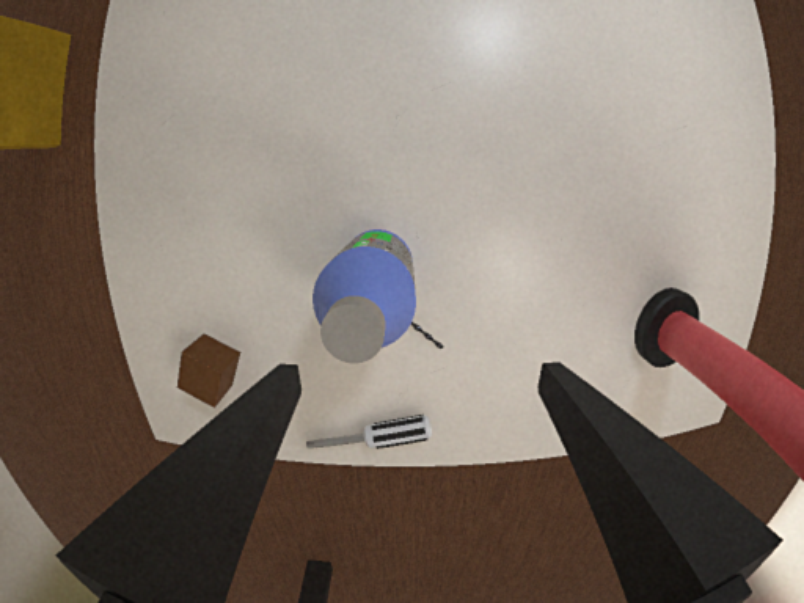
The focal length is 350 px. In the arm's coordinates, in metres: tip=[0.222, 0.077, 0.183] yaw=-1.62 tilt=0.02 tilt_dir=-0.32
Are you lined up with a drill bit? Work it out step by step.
Drill bit: at (426, 335)
Spot straight below the gripper: (412, 268)
Gap right in the image: about 0.012 m
Gap up in the image: about -0.061 m
Image right, in the arm's axes = (cos(yaw), sin(yaw)) = (cos(-1.62), sin(-1.62)) = (-0.049, -0.999)
Image up, in the arm's axes = (-sin(yaw), cos(yaw)) = (0.999, -0.049)
Move = gap right * image right + gap up * image up = 0.012 * (-0.049, -0.999) + (-0.061) * (0.999, -0.049) = (-0.062, -0.009) m
Goal = tip + move = (0.222, 0.077) + (-0.062, -0.009) = (0.160, 0.068) m
Distance to move = sqrt((-0.062)^2 + (-0.009)^2) = 0.063 m
Lined up (within 0.02 m)? 0.063 >= 0.02, so no
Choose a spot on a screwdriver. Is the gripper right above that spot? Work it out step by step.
Screwdriver: at (385, 434)
Spot straight below the gripper: (412, 268)
Gap right in the image: about -0.028 m
Gap up in the image: about -0.163 m
Image right, in the arm's axes = (cos(yaw), sin(yaw)) = (cos(-1.62), sin(-1.62)) = (-0.049, -0.999)
Image up, in the arm's axes = (-sin(yaw), cos(yaw)) = (0.999, -0.049)
Move = gap right * image right + gap up * image up = -0.028 * (-0.049, -0.999) + (-0.163) * (0.999, -0.049) = (-0.161, 0.036) m
Goal = tip + move = (0.222, 0.077) + (-0.161, 0.036) = (0.061, 0.113) m
Distance to move = sqrt((-0.161)^2 + 0.036^2) = 0.165 m
Lined up (within 0.02 m)? 0.165 >= 0.02, so no
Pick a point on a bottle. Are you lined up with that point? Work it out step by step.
Bottle: at (369, 281)
Spot straight below the gripper: (412, 268)
Gap right in the image: about -0.024 m
Gap up in the image: about 0.023 m, ignoring height (the point only appears below the landing spot because of the viewpoint)
Image right, in the arm's axes = (cos(yaw), sin(yaw)) = (cos(-1.62), sin(-1.62)) = (-0.049, -0.999)
Image up, in the arm's axes = (-sin(yaw), cos(yaw)) = (0.999, -0.049)
Move = gap right * image right + gap up * image up = -0.024 * (-0.049, -0.999) + 0.023 * (0.999, -0.049) = (0.024, 0.023) m
Goal = tip + move = (0.222, 0.077) + (0.024, 0.023) = (0.246, 0.100) m
Distance to move = sqrt(0.024^2 + 0.023^2) = 0.033 m
Lined up (within 0.02 m)? 0.033 >= 0.02, so no
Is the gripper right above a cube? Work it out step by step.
Cube: at (208, 369)
Spot straight below the gripper: (412, 268)
Gap right in the image: about -0.191 m
Gap up in the image: about -0.081 m
Image right, in the arm's axes = (cos(yaw), sin(yaw)) = (cos(-1.62), sin(-1.62)) = (-0.049, -0.999)
Image up, in the arm's axes = (-sin(yaw), cos(yaw)) = (0.999, -0.049)
Move = gap right * image right + gap up * image up = -0.191 * (-0.049, -0.999) + (-0.081) * (0.999, -0.049) = (-0.072, 0.195) m
Goal = tip + move = (0.222, 0.077) + (-0.072, 0.195) = (0.150, 0.272) m
Distance to move = sqrt((-0.072)^2 + 0.195^2) = 0.208 m
Lined up (within 0.02 m)? 0.208 >= 0.02, so no
